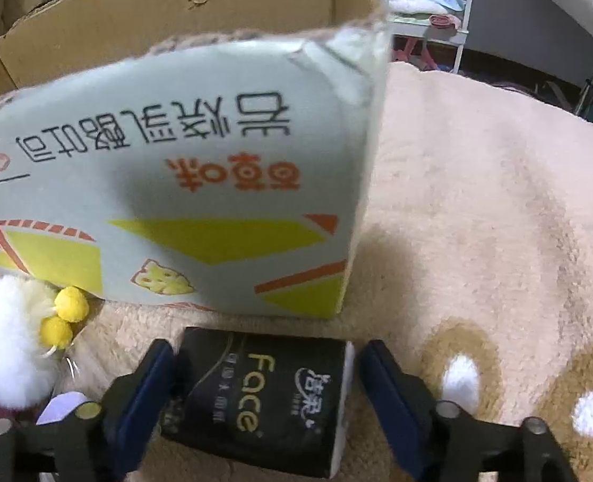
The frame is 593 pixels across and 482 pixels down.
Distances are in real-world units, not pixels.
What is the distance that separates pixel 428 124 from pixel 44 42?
264mm

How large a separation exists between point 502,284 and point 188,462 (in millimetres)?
160

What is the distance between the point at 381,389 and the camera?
92 mm

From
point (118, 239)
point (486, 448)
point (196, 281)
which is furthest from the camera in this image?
point (196, 281)

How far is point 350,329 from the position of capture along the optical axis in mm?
130

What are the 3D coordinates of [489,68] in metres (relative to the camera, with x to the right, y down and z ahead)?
(0.730, -0.643, 0.942)

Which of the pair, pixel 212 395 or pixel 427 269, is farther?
pixel 427 269

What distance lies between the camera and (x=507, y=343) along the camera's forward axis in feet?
0.395

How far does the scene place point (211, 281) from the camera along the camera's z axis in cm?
10.4

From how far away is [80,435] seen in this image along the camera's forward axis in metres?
0.055

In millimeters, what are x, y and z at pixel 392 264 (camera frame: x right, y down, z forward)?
(43, 10, 144)

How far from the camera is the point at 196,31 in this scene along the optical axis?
0.512 ft

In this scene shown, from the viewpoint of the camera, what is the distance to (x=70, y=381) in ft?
0.383

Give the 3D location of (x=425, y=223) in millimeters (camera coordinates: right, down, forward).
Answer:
(64, -9, 154)

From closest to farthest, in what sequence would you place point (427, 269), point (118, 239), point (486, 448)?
point (486, 448), point (118, 239), point (427, 269)

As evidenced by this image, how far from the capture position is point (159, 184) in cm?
6.3

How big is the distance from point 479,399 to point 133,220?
0.142 metres

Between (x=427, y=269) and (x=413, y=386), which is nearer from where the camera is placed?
(x=413, y=386)

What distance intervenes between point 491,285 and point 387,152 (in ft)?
0.305

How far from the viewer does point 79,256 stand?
0.095 meters

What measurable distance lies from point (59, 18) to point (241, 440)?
0.248 m

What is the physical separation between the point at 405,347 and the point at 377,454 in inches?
1.76

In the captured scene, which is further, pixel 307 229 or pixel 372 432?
pixel 372 432
